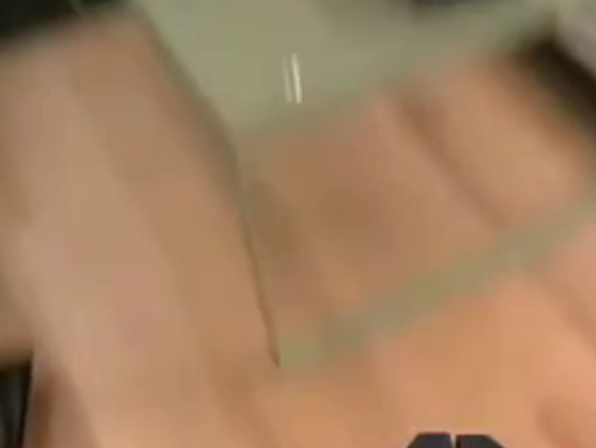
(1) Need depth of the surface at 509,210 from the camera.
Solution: The surface at 509,210 sits about 44.8 centimeters away.
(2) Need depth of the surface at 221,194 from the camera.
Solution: The surface at 221,194 sits about 48.0 centimeters away.
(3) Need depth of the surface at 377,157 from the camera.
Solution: The surface at 377,157 sits about 48.5 centimeters away.
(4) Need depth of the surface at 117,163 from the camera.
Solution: The surface at 117,163 sits about 50.8 centimeters away.
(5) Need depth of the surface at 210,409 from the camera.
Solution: The surface at 210,409 sits about 39.1 centimeters away.
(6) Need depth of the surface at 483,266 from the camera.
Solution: The surface at 483,266 sits about 42.6 centimeters away.
